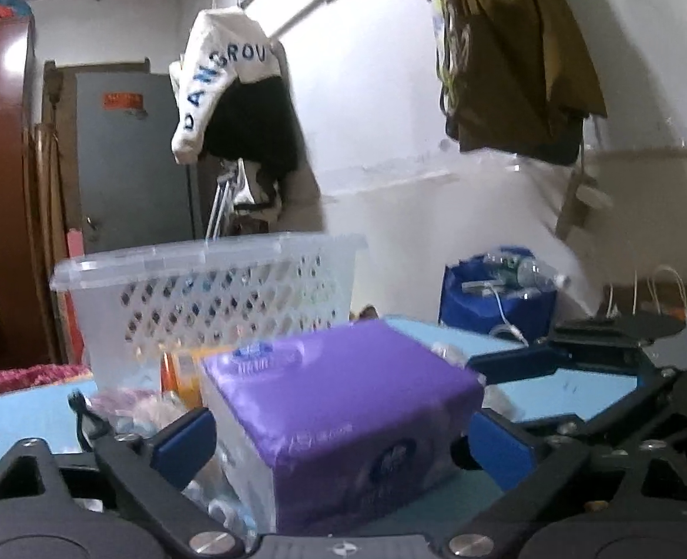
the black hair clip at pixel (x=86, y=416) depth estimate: 16.8 cm
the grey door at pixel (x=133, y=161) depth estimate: 247.7 cm
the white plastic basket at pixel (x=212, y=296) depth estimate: 33.6 cm
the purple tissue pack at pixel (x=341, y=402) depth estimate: 18.7 cm
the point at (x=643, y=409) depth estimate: 13.6 cm
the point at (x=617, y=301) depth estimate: 72.1 cm
